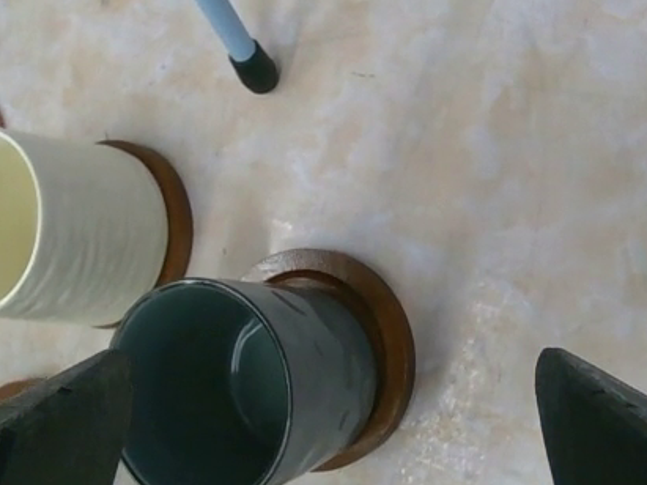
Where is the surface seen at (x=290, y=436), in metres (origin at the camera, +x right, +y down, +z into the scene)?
(-0.012, 0.069, 0.239)

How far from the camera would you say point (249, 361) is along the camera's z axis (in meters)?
0.342

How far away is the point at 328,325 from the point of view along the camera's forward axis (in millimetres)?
287

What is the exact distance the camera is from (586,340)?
0.932 ft

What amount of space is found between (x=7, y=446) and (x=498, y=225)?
247 millimetres

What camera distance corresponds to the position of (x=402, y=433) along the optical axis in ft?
1.050

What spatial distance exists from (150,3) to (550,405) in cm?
35.7

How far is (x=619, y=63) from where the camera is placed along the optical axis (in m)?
0.286

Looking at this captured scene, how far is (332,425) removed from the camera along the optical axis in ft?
0.890

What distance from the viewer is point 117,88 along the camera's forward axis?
418 mm

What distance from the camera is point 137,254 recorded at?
357 millimetres

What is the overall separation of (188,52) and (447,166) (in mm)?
171

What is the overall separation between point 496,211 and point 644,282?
7.0 centimetres

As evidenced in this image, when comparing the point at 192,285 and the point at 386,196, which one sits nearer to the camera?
the point at 192,285

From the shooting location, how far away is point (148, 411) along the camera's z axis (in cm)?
28.8

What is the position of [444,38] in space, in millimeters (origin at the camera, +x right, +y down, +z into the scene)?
(58, -96, 323)

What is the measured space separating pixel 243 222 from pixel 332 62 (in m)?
0.096

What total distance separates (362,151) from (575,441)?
0.767 feet

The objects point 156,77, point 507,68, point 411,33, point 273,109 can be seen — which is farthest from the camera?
point 156,77

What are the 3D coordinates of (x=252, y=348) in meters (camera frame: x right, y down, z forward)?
(-0.035, 0.053, 0.342)

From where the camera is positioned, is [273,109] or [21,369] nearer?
[273,109]

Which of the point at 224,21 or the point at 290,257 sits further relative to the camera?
the point at 290,257

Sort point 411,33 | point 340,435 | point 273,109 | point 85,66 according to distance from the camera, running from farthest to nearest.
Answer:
point 85,66 → point 273,109 → point 411,33 → point 340,435
